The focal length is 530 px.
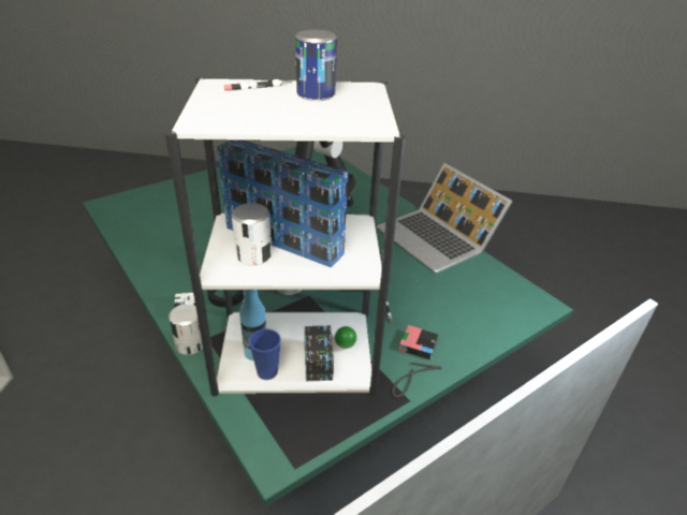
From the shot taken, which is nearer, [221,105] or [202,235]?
[221,105]

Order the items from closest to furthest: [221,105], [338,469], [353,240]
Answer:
[221,105] < [353,240] < [338,469]

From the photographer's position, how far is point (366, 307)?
1.43 m

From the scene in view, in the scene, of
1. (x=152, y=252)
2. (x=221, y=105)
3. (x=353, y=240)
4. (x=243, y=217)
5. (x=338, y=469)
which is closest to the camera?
(x=221, y=105)

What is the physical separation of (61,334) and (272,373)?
1.56m

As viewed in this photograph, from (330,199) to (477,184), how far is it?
2.919 ft

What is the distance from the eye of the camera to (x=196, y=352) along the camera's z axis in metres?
1.32

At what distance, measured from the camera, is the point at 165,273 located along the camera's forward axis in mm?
1576

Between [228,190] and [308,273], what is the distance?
0.827 ft

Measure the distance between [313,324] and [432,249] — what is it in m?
0.51

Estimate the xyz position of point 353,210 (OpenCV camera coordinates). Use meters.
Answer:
(0.037, -0.167, 1.897)

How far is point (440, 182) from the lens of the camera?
72.65 inches

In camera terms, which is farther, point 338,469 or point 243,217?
point 338,469

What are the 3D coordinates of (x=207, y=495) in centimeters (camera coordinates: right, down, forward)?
(-45.9, 80.4, 179.0)

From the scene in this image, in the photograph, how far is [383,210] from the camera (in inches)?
74.95

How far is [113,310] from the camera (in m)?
2.50

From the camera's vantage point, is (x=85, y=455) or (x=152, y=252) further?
(x=85, y=455)

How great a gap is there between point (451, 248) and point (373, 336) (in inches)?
18.77

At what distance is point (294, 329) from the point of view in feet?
4.56

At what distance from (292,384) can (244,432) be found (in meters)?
0.16

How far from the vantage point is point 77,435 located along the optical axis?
6.420ft

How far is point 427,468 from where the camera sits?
94.2cm

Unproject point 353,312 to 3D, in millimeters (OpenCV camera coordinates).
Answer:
(28, 153, 1466)
